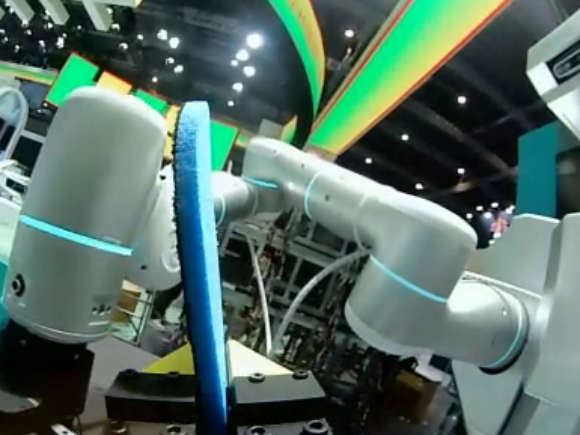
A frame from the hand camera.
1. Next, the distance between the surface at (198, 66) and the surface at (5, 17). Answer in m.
4.8
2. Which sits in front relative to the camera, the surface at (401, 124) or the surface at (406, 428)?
surface at (406, 428)
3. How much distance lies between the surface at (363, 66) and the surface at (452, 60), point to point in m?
1.5
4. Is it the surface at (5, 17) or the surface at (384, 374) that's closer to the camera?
surface at (384, 374)
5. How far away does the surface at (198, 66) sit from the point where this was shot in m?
5.9
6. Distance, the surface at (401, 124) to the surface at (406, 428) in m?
5.2
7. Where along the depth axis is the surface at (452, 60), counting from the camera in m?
4.0
